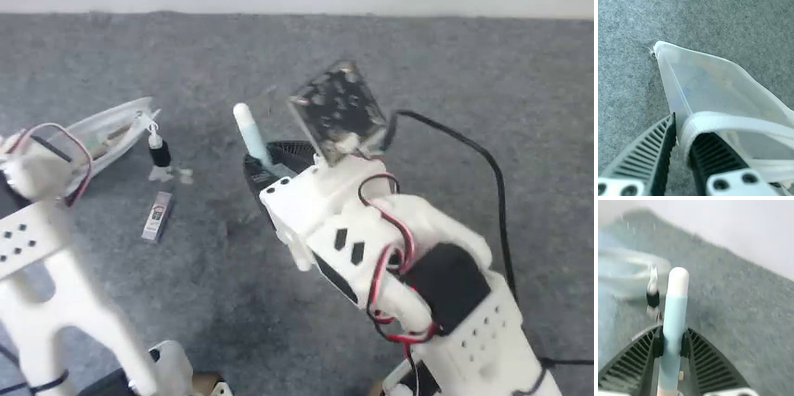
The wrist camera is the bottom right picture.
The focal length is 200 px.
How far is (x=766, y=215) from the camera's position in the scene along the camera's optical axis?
441mm

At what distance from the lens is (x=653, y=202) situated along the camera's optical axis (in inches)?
25.86

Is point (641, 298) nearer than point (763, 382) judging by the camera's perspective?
No

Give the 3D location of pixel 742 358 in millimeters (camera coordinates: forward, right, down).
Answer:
(369, 86, 112)

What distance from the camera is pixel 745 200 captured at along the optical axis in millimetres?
454

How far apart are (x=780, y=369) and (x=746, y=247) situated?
31.3 centimetres

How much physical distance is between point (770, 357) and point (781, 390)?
5.7 centimetres

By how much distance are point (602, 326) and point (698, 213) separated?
393 mm

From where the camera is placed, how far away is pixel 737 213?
48.5 cm

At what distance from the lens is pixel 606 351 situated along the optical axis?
0.38m

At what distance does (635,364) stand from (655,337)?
2.9 cm

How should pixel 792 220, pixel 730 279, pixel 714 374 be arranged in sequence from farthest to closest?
pixel 730 279
pixel 792 220
pixel 714 374

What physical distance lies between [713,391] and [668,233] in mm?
649

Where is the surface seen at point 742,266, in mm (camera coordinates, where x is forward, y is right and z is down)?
(547, 128, -87)

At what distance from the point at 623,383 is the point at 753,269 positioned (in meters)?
0.51

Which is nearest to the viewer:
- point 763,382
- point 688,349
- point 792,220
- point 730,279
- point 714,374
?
point 714,374

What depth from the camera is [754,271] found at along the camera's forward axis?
53.3 centimetres

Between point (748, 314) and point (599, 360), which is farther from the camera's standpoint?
point (748, 314)

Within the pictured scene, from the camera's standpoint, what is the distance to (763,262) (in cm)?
52.3

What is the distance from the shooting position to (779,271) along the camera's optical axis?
513mm

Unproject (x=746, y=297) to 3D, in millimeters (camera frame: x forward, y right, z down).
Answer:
(472, 119, -2)

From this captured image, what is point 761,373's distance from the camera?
13.79 inches

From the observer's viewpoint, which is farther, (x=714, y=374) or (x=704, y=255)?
(x=704, y=255)
